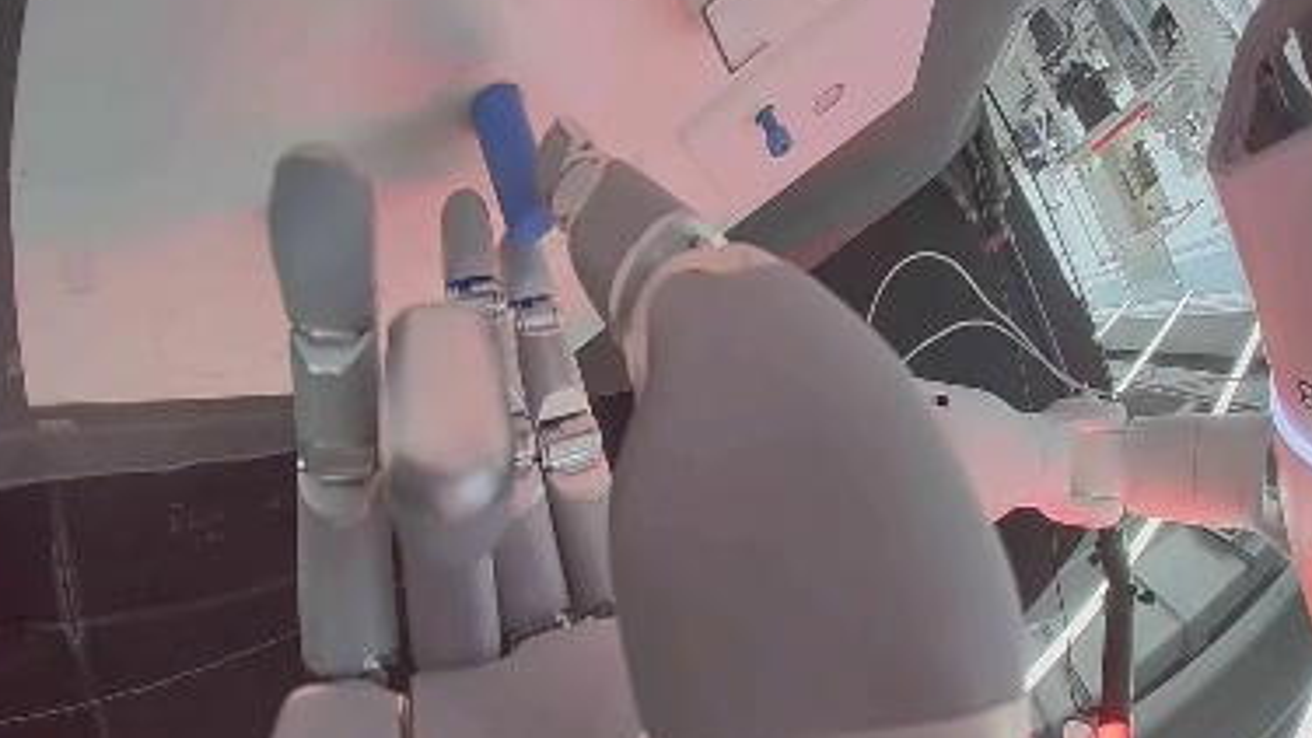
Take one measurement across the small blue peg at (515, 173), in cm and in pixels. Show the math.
True size ≈ 4.6 cm
Edges: (488, 85), (537, 242)
Size in the image = √((537 - 488)² + (242 - 85)²) = 164 px
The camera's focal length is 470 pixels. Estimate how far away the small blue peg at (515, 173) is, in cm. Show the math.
Distance from the camera = focal length · true size / size in the image = 470 · 4.6 / 164 = 13.2 cm
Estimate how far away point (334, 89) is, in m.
0.111
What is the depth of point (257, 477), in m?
0.562
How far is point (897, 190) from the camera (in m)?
0.575
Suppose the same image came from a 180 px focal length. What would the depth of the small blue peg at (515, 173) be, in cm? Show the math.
Distance from the camera = focal length · true size / size in the image = 180 · 4.6 / 164 = 5.0 cm
